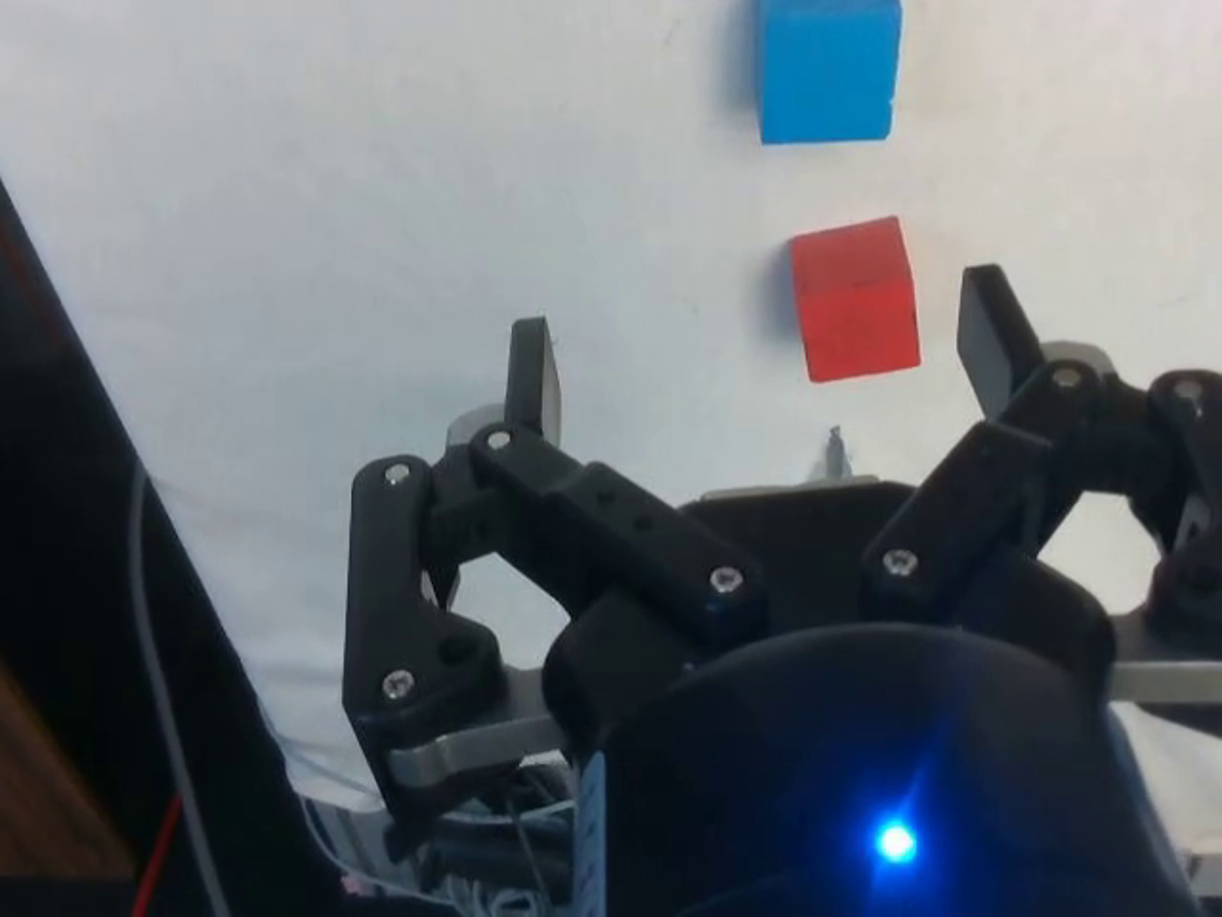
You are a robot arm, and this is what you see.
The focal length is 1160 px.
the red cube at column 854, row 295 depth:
49 cm
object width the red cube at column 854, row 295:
5 cm
